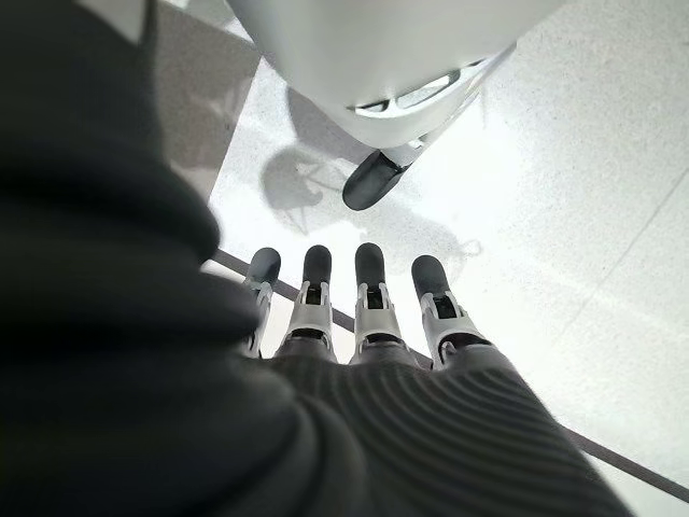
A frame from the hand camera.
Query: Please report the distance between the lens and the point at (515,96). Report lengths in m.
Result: 0.49 metres
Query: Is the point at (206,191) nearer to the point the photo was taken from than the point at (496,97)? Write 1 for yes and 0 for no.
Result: 0
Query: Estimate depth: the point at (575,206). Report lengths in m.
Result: 0.51 metres
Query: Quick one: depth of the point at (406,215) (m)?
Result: 0.55 metres
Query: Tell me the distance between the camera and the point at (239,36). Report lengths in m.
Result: 0.54 metres
